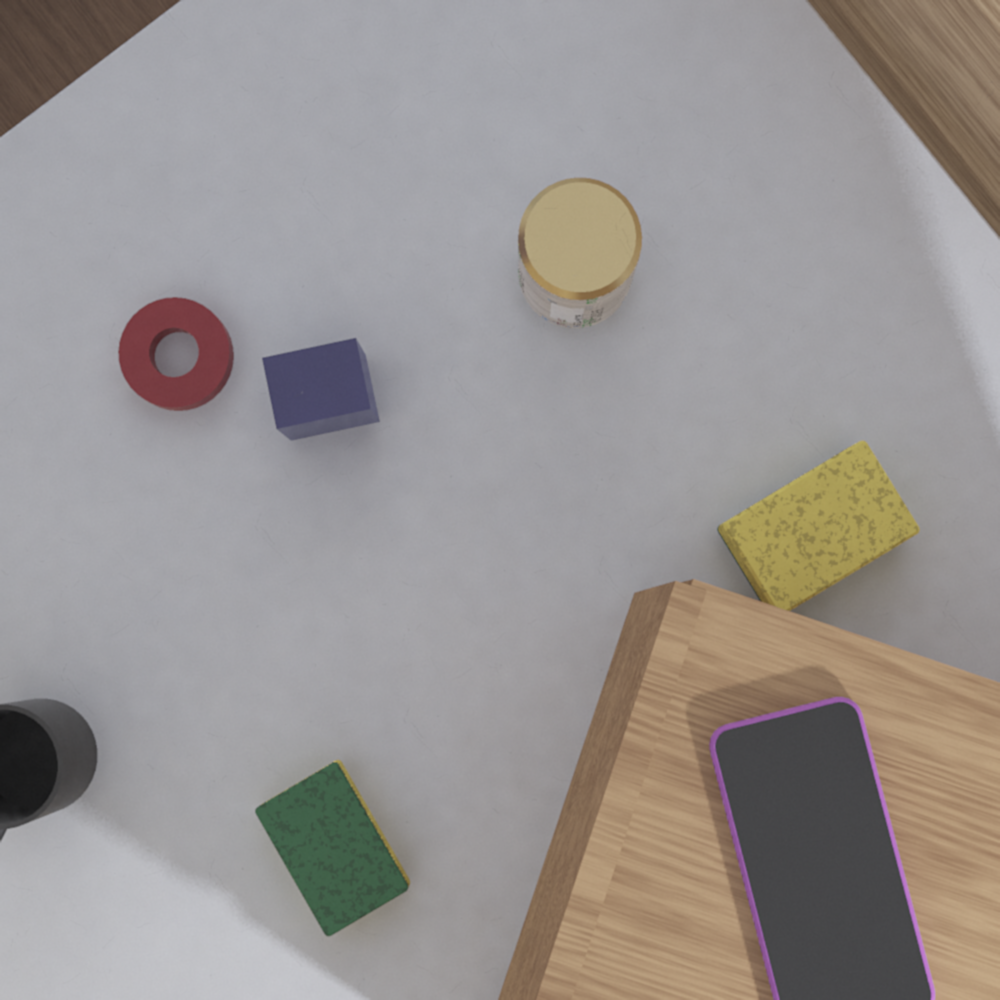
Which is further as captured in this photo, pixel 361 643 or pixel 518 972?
pixel 361 643

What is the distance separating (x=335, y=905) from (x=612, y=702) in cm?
24.7

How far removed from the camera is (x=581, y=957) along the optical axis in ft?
2.76

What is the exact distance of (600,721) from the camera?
41.92 inches

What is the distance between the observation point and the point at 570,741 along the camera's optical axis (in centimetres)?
116.4

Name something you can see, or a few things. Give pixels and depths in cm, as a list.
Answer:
- can (578,251): 107.4 cm

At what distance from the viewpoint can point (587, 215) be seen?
1.08m

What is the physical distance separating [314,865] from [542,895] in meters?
0.16

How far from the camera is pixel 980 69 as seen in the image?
1123mm

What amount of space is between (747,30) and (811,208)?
12.6 cm

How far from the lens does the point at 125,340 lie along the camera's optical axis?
1166 mm

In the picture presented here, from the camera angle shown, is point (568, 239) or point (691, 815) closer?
point (691, 815)

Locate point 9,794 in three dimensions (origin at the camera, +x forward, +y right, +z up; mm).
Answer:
(1162, -314, -189)

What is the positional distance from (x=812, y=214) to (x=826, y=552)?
0.742 ft

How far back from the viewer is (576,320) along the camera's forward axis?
45.20 inches

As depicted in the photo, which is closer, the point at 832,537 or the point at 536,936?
the point at 536,936

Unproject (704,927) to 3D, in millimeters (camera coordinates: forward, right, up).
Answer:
(842, 95, -198)

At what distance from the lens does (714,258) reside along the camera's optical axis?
1.18 meters
